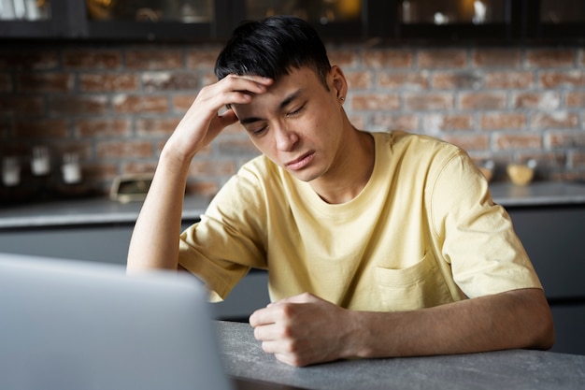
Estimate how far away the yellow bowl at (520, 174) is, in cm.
271.3
